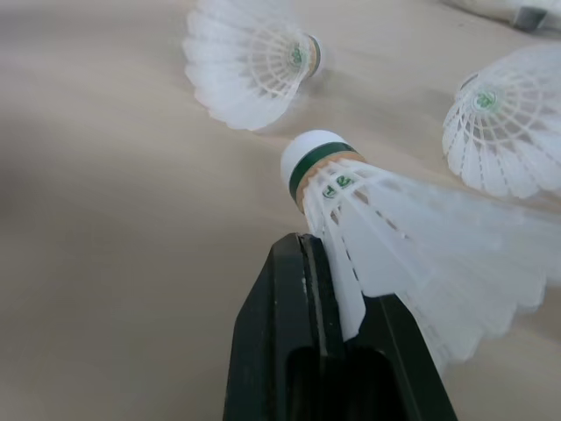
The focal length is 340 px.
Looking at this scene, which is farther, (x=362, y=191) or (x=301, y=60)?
(x=301, y=60)

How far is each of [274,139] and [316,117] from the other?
0.112ft

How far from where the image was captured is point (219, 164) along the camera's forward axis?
153mm

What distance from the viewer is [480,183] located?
0.166 metres

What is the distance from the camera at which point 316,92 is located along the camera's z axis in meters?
0.214

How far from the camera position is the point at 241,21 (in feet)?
0.584

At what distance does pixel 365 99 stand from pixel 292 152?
12.1 centimetres

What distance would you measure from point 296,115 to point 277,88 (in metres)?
0.019

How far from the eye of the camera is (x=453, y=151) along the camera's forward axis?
0.176m

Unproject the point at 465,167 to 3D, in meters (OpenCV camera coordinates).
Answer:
(0.093, -0.023, 0.171)

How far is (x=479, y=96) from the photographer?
168 millimetres

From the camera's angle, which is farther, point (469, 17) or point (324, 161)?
point (469, 17)

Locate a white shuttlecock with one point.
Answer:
(368, 210)

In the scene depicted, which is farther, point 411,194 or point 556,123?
point 556,123

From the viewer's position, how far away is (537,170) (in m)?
0.150

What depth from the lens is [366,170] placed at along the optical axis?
3.87 inches

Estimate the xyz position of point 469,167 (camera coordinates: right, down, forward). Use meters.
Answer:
(0.094, -0.023, 0.169)

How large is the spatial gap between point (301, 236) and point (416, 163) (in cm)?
11.6
